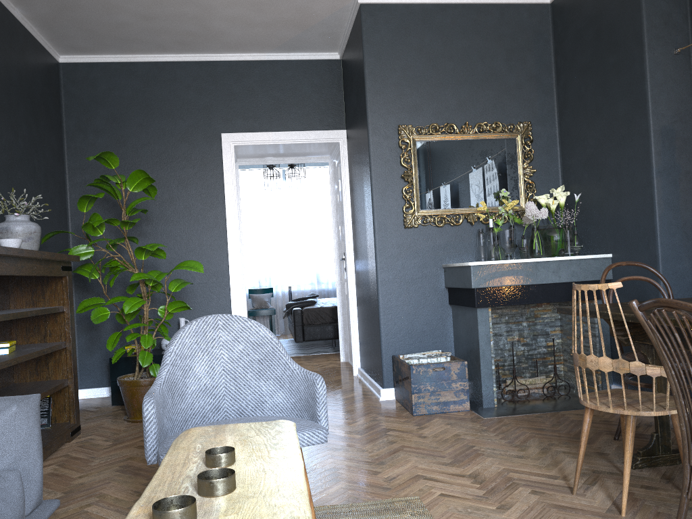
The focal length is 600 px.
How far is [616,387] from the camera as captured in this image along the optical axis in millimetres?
4018

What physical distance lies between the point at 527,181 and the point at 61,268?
3.34 metres

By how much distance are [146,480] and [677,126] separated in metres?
3.56

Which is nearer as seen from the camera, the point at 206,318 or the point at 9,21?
the point at 206,318

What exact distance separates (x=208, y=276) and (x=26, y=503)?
11.6ft

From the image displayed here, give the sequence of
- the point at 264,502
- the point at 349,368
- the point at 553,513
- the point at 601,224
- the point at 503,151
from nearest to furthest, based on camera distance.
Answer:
the point at 264,502, the point at 553,513, the point at 601,224, the point at 503,151, the point at 349,368

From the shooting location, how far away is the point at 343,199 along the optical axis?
18.2 feet

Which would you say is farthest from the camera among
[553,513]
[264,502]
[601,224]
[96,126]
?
[96,126]

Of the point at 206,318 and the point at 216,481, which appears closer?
the point at 216,481

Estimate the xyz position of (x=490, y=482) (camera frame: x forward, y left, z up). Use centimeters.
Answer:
(260, -63, -93)

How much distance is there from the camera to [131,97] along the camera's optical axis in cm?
533

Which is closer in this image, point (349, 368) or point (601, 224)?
point (601, 224)

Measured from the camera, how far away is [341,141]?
556 cm

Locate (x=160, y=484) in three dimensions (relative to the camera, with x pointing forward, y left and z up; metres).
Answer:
(1.19, 0.37, -0.43)

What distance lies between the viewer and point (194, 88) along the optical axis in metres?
5.41

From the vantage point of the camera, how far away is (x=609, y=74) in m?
3.93

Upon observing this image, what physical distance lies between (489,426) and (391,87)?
8.30 ft

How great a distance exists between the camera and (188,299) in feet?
17.6

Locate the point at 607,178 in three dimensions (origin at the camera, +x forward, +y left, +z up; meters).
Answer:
(4.03, -1.76, 0.61)

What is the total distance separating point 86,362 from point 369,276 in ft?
8.58

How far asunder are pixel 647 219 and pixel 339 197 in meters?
3.40

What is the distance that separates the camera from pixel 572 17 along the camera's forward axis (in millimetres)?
4349

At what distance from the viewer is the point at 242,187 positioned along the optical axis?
9.95 m
